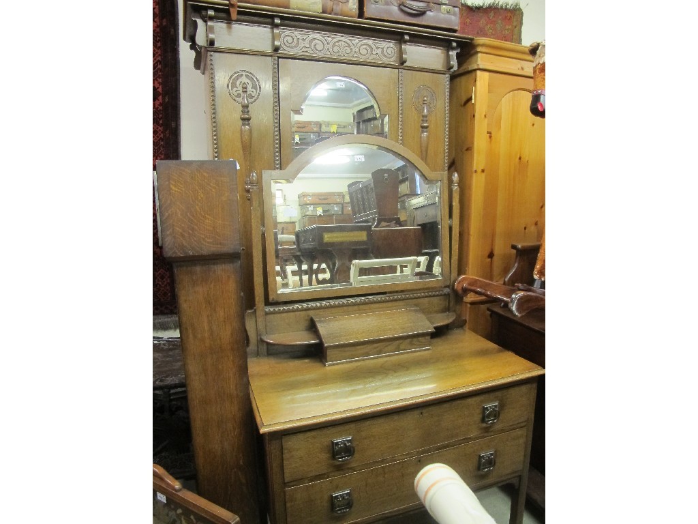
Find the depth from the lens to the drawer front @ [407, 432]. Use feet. 4.9
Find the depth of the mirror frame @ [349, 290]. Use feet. 6.0
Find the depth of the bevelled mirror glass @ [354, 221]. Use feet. 6.0
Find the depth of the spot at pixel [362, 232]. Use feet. 6.0
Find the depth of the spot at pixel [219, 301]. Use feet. 4.6
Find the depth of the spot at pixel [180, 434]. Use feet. 7.1
